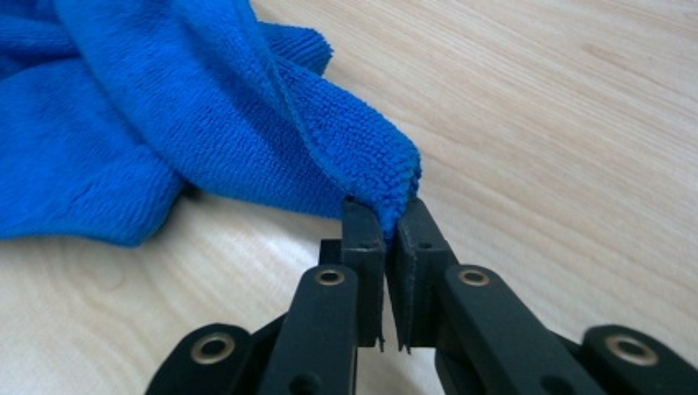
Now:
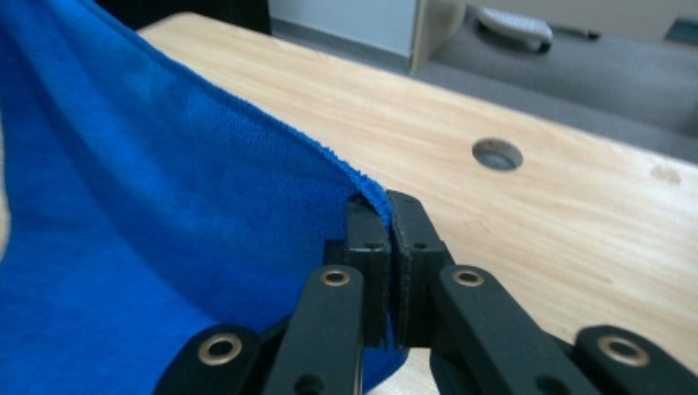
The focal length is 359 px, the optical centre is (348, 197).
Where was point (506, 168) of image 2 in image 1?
out of view
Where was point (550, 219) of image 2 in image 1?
out of view
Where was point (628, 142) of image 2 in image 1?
out of view
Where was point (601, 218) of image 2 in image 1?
out of view
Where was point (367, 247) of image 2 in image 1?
on the gripper
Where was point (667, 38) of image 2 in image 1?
out of view
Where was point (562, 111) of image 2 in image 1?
out of view
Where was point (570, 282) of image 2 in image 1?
out of view
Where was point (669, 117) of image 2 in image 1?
out of view
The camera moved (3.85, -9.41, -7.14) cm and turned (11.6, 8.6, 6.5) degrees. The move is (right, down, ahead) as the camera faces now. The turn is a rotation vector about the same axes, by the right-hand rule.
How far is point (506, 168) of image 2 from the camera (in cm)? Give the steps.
Match in image 1: out of view, so can't triangulate
Depth by eye ≈ 34.5 cm
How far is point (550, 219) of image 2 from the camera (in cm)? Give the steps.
Match in image 1: out of view, so can't triangulate
Depth by eye ≈ 30.3 cm
